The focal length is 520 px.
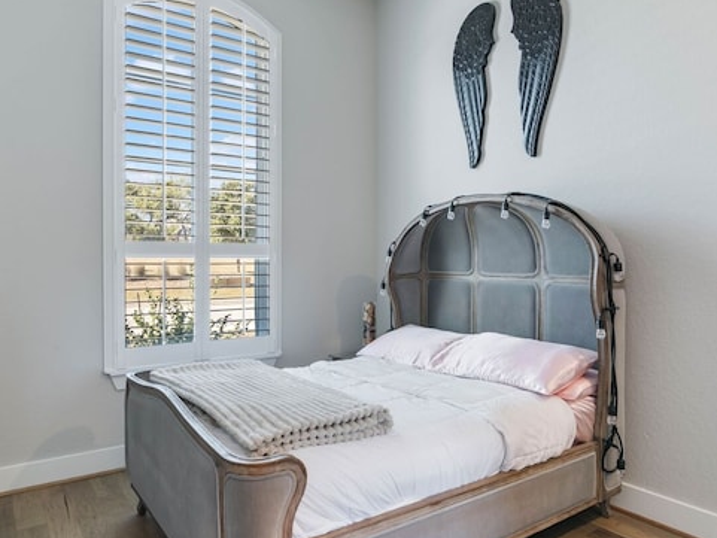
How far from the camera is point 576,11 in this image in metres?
2.70

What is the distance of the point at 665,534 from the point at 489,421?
1060 mm

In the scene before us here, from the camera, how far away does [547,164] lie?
2857mm

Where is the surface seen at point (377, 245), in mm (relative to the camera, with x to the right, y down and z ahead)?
(144, -184, 3990)

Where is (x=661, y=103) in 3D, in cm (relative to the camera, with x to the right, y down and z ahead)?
(136, -74, 240)

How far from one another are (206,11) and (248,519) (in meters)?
2.90

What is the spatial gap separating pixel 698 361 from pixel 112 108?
10.3ft

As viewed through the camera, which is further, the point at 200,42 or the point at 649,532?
the point at 200,42

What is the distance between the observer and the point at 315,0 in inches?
143

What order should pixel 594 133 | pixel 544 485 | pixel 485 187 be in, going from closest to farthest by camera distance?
1. pixel 544 485
2. pixel 594 133
3. pixel 485 187

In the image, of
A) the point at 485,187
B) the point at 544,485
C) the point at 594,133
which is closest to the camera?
the point at 544,485

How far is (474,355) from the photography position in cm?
260

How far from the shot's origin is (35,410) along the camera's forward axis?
263cm

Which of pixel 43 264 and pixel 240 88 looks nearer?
pixel 43 264

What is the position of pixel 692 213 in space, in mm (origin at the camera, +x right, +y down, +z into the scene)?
(1430, -237, 2295)

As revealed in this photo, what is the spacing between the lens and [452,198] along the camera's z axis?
3.32m

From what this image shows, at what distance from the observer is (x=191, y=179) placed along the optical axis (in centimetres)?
306

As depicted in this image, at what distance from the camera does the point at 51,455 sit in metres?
2.67

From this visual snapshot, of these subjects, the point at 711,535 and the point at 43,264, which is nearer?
the point at 711,535

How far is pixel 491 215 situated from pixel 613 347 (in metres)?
0.98

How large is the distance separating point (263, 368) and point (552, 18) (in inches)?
91.8

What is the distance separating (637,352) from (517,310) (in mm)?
596

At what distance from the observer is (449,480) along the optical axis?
177 centimetres
